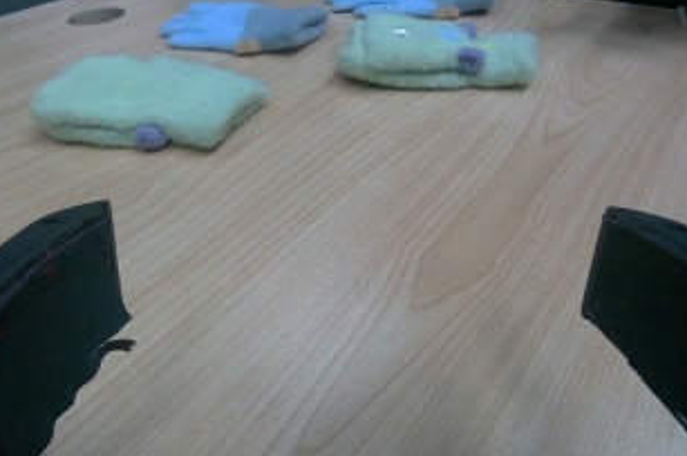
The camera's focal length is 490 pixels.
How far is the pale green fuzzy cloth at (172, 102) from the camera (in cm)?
25.4
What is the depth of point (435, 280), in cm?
17.0
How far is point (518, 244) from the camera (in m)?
0.183
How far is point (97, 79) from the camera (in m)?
0.262
